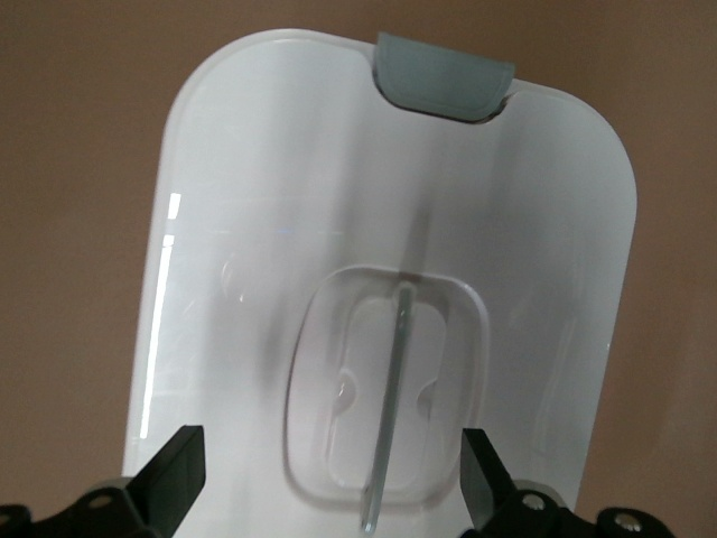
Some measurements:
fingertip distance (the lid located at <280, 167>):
12.2 cm
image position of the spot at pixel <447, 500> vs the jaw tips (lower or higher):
lower
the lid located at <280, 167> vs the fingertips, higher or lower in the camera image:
higher
